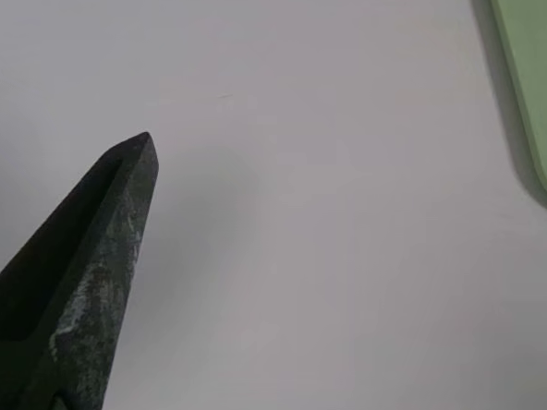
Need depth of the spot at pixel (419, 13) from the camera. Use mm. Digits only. 308
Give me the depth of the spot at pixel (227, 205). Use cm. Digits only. 28.9
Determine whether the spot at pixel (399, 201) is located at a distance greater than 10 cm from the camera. yes
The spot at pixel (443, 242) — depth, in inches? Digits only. 11.2
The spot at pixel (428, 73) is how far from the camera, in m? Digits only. 0.301
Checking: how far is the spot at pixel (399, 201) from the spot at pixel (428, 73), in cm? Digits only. 7.0
